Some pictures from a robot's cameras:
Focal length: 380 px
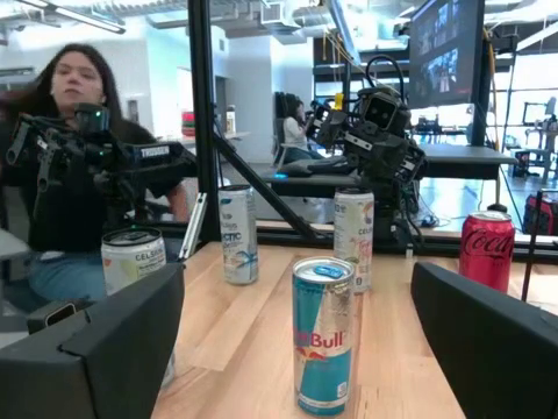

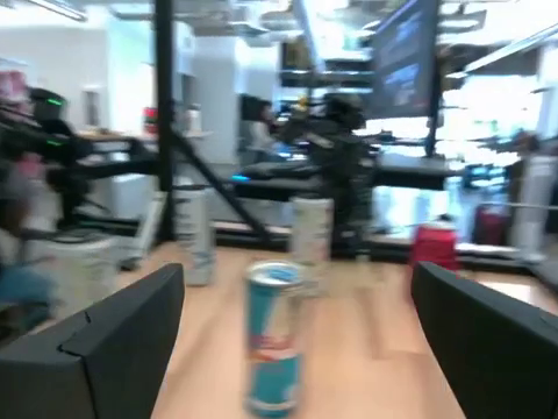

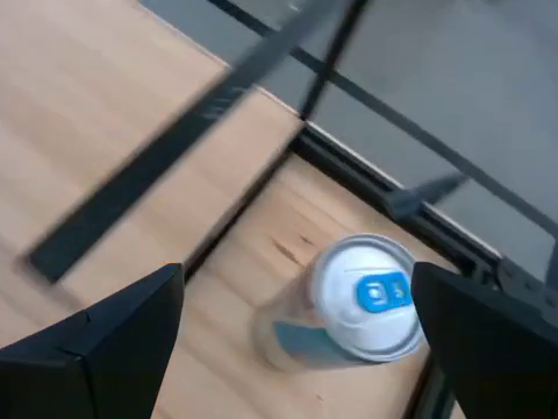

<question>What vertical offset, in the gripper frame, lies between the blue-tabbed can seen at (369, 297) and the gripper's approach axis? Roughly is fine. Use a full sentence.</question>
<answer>The tool-frame vertical offset from the gripper line to the blue-tabbed can seen at (369, 297) comes out to 0.03 m down.</answer>
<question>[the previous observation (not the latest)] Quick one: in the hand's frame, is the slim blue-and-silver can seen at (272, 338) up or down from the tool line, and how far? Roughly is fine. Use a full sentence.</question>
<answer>The up/down move of the end effector in its own frame that lines it up with the slim blue-and-silver can seen at (272, 338) is 0.16 m down.</answer>
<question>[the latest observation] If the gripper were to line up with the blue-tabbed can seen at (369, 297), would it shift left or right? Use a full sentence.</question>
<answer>To grasp the blue-tabbed can seen at (369, 297), the jaws have to slide right.</answer>
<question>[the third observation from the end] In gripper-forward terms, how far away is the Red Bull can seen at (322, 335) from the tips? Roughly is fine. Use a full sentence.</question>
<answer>Projected onto the approach axis, the distance from the fingertips to the Red Bull can seen at (322, 335) comes to 0.16 m.</answer>
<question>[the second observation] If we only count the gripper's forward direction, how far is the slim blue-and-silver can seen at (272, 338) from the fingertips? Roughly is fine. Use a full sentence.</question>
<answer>Along the gripper's pointing direction, the slim blue-and-silver can seen at (272, 338) lies ahead of the fingertips by 0.16 m.</answer>
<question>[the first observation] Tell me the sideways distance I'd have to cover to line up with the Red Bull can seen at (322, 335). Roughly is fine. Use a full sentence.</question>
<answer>Compared with the fingertips, the Red Bull can seen at (322, 335) sits off to the side by 0.04 m right.</answer>
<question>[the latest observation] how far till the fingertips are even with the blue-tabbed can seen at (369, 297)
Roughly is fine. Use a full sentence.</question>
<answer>The remaining forward travel before the fingers are even with the blue-tabbed can seen at (369, 297) is 0.03 m.</answer>
